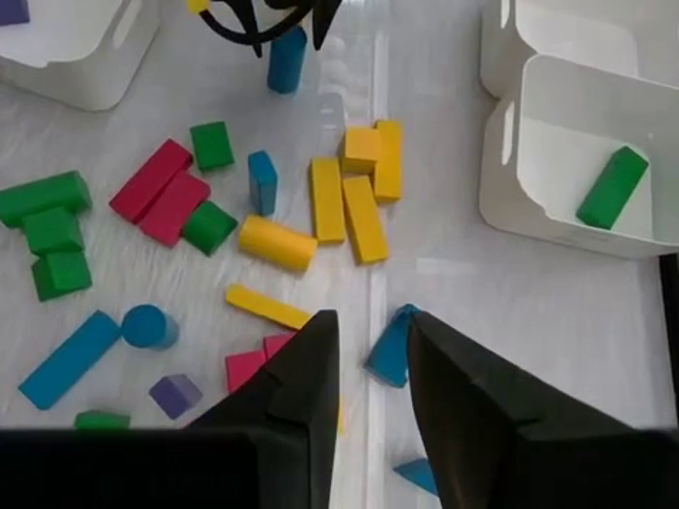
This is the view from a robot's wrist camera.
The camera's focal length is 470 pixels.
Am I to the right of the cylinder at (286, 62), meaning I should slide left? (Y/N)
Y
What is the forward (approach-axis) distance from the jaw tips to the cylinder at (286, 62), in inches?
13.1 in or so.
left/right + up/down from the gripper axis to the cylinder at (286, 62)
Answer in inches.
Move 1.7 in left and 2.7 in up.
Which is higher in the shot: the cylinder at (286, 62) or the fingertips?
In the shot, the cylinder at (286, 62) appears higher than the fingertips.
